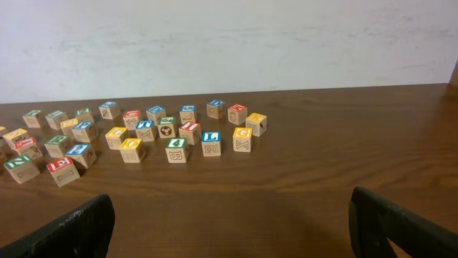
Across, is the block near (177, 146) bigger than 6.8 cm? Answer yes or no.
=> no
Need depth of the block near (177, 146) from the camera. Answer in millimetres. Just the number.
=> 374
